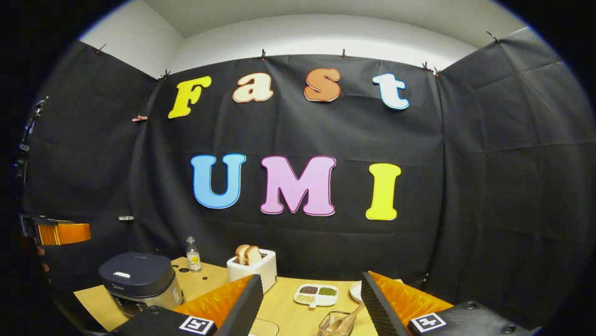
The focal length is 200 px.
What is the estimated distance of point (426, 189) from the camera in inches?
35.01

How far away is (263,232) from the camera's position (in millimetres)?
896

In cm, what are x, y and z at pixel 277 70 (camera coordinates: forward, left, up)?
(107.6, 13.3, 67.6)

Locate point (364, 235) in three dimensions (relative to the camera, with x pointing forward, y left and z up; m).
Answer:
(0.860, -0.315, -0.362)

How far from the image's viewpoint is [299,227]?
88.8cm

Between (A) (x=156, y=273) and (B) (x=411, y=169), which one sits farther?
(B) (x=411, y=169)

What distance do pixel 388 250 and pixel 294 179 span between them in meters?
0.619

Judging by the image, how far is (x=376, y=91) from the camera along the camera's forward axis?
1021 millimetres

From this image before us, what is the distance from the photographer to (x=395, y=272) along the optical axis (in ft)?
2.669

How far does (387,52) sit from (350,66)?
482 millimetres

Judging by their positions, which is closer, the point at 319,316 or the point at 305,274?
the point at 319,316

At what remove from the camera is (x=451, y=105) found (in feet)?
2.894

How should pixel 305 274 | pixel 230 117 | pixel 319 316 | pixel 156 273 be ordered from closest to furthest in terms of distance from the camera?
1. pixel 156 273
2. pixel 319 316
3. pixel 305 274
4. pixel 230 117

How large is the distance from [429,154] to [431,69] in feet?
2.908

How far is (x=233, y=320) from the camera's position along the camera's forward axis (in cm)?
6.6

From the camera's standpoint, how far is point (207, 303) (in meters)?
0.081

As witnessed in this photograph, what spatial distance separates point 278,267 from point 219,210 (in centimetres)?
43.5
